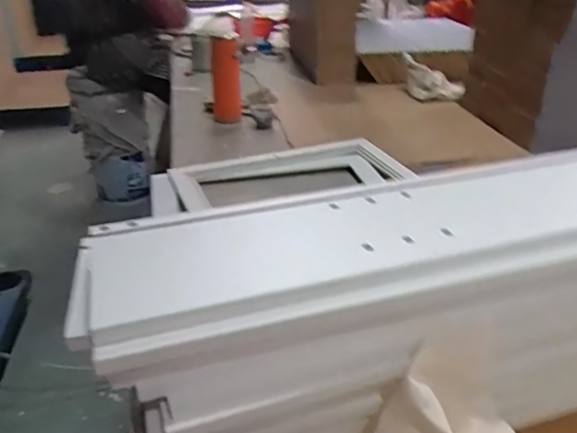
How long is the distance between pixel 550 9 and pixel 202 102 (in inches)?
33.63

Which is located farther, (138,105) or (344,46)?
(138,105)

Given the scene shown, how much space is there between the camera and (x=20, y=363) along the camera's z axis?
153.4 centimetres

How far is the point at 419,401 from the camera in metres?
0.38

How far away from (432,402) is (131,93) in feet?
6.46

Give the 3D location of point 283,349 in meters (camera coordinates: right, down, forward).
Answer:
(-0.003, 0.088, 0.356)

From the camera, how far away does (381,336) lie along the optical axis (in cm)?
37.4

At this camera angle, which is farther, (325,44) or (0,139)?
(0,139)

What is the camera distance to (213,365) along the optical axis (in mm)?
343

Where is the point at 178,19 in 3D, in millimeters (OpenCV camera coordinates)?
(-462, -828, 2283)

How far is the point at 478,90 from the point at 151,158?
161.6 centimetres

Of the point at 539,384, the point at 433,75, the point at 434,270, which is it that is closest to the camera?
the point at 434,270

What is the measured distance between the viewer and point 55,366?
155.5 centimetres

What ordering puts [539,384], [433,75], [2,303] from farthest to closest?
[2,303] > [433,75] > [539,384]

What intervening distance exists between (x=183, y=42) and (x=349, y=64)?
561 mm

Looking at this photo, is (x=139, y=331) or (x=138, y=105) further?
(x=138, y=105)

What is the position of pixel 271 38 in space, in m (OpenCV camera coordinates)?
(-0.063, -0.653, 1.971)

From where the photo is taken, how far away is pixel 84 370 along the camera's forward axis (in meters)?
1.56

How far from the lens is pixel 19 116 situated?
8.639 ft

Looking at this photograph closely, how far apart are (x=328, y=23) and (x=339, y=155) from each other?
0.62 meters

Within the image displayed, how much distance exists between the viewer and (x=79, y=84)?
6.361 ft

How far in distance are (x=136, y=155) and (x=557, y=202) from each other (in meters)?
2.02

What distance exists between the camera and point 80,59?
87.03 inches
